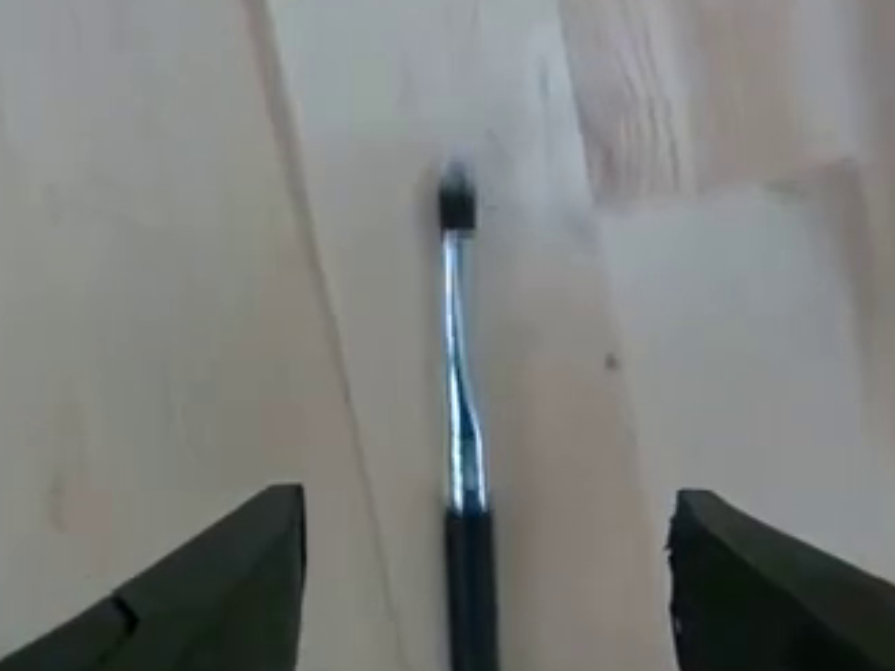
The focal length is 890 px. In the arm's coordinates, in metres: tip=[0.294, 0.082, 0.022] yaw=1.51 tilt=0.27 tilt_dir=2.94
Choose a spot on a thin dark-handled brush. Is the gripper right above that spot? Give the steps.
Thin dark-handled brush: pixel (461, 425)
Going straight down, the gripper lands at: (453, 466)
Gap right in the image: about 0.001 m
Gap up in the image: about 0.006 m
Image right, in the arm's axes = (cos(yaw), sin(yaw)) = (cos(1.51), sin(1.51)) = (0.061, 0.998)
Image up, in the arm's axes = (-sin(yaw), cos(yaw)) = (-0.998, 0.061)
Move = gap right * image right + gap up * image up = 0.001 * (0.061, 0.998) + 0.006 * (-0.998, 0.061) = (-0.006, 0.001) m
New position = tip + move = (0.294, 0.082) + (-0.006, 0.001) = (0.288, 0.083) m
Length of the move = sqrt((-0.006)^2 + 0.001^2) = 0.006 m
Lined up (within 0.02 m)? 0.006 < 0.02, so yes
